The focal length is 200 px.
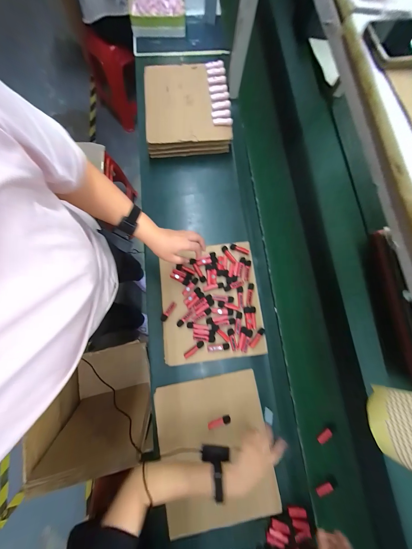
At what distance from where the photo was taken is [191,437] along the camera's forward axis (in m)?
0.542

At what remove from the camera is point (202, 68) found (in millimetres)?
715

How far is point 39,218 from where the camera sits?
0.620ft

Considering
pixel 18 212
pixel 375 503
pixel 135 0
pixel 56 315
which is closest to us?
pixel 18 212

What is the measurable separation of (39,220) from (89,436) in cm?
81.2

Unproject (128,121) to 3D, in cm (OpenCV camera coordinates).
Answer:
(-62.8, -124.4, 161.7)

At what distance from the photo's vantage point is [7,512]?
3.310 ft

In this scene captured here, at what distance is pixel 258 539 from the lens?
0.517 metres

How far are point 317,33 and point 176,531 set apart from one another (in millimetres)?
1723

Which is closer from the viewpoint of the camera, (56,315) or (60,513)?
(56,315)

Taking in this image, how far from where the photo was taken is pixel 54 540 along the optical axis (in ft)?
3.805

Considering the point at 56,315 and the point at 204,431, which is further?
the point at 204,431

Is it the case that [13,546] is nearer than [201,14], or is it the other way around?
[201,14]

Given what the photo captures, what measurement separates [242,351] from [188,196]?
0.555m

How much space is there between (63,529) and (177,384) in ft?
5.156

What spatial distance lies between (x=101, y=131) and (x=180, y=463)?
215.3cm

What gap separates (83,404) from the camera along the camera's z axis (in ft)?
2.754

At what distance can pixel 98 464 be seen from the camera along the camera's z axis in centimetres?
56.0

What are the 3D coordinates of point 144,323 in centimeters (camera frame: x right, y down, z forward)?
(-38.6, 30.7, 124.3)

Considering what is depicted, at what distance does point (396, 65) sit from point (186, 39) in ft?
3.239

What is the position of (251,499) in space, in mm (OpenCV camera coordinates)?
(123, 614, 541)

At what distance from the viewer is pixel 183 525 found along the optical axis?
505mm

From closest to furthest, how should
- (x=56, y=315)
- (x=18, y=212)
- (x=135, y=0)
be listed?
(x=18, y=212) → (x=56, y=315) → (x=135, y=0)
